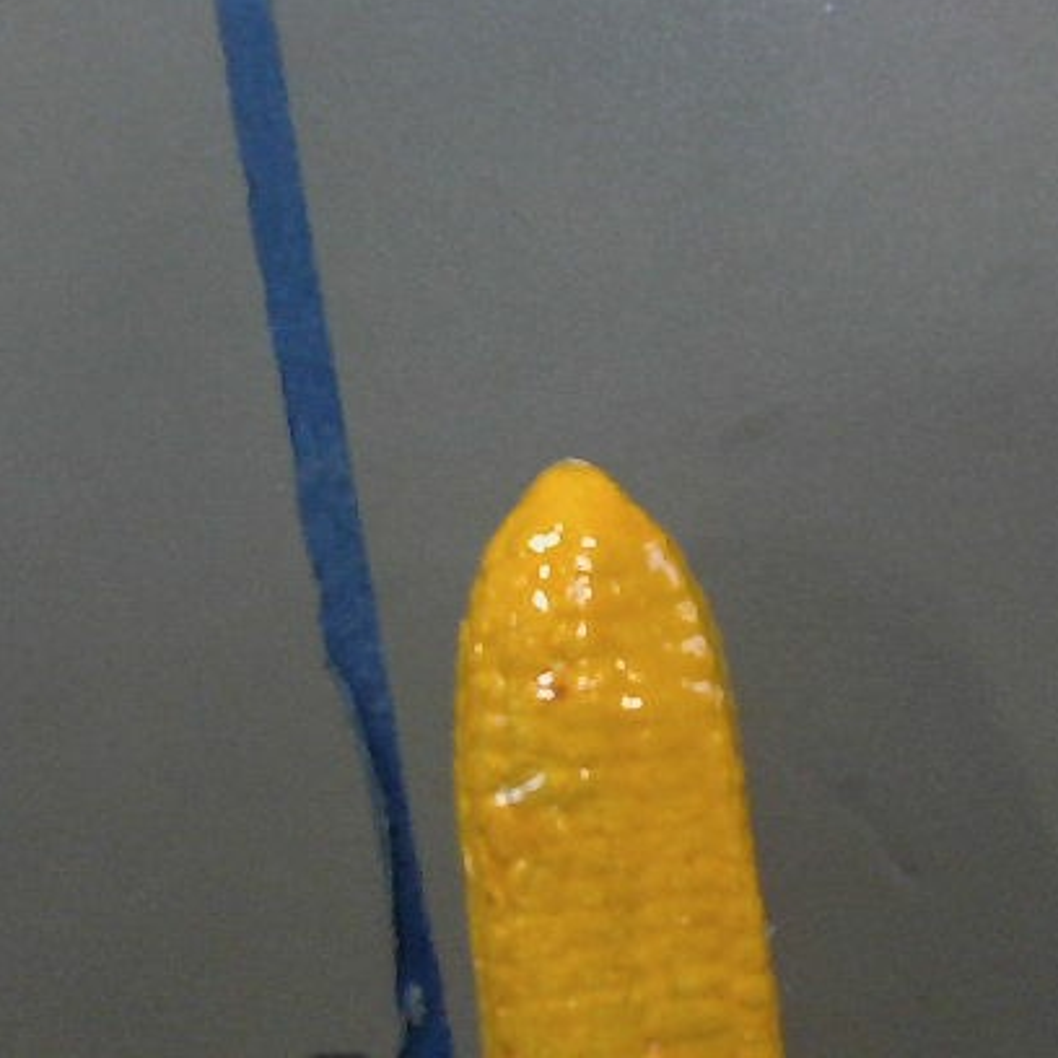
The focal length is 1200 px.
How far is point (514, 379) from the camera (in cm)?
19.7
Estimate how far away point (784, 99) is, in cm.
19.6
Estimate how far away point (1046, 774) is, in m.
0.187
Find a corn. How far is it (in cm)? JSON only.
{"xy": [605, 831], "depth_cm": 14.1}
